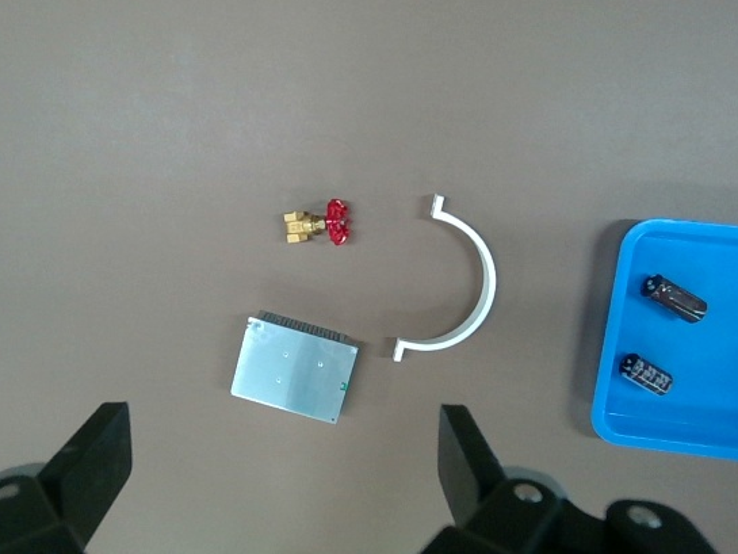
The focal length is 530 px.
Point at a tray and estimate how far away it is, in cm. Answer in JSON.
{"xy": [677, 346], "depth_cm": 60.2}
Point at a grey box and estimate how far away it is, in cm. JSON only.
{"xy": [297, 370], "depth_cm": 60.7}
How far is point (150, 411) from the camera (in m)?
0.666
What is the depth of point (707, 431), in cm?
60.4
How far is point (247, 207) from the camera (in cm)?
62.5
